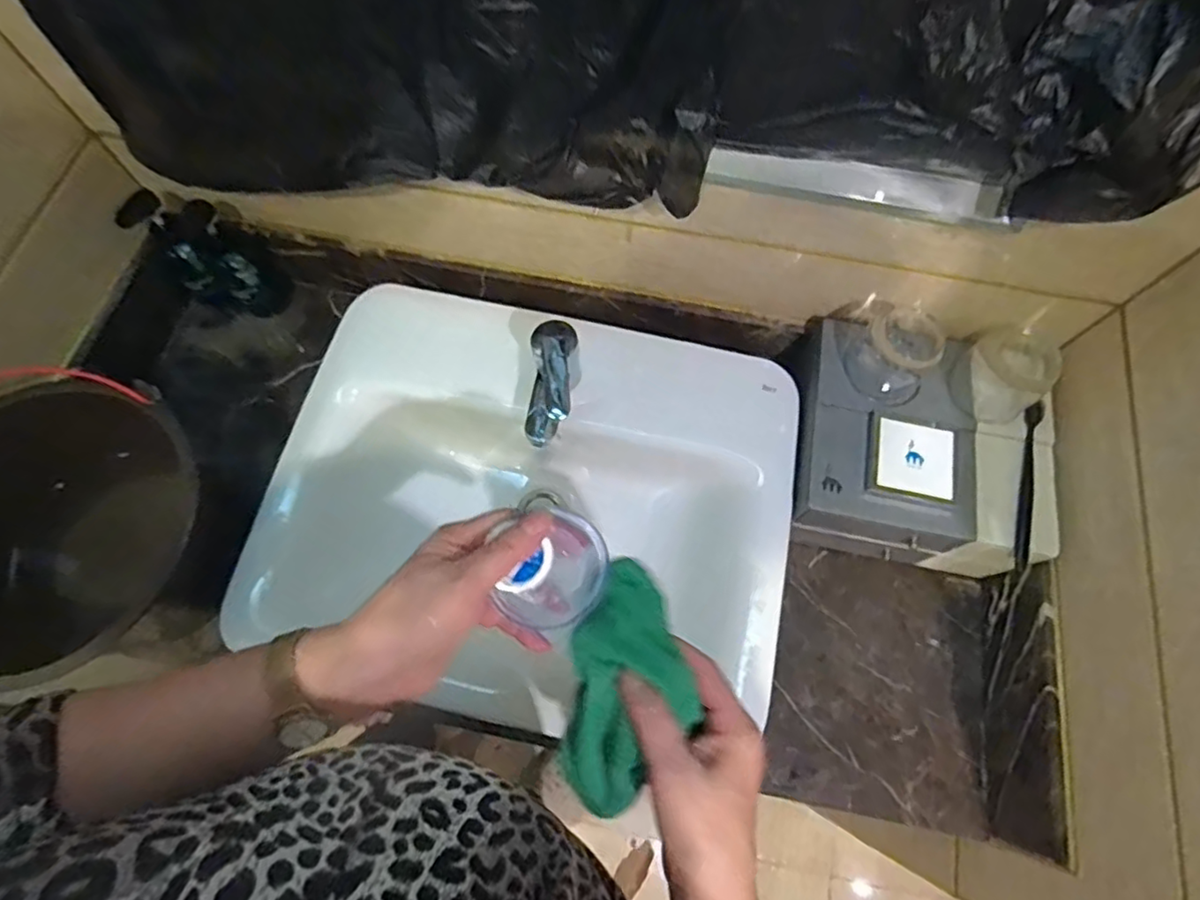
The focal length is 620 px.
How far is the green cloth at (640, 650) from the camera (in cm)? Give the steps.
Edges: (632, 558), (603, 818)
True size ≈ 16.2 cm
Apparent size = √((632 − 603)² + (818 − 558)²) = 262 px
Depth = focal length × true size ÷ apparent size = 620 × 16.2 ÷ 262 = 38.3 cm
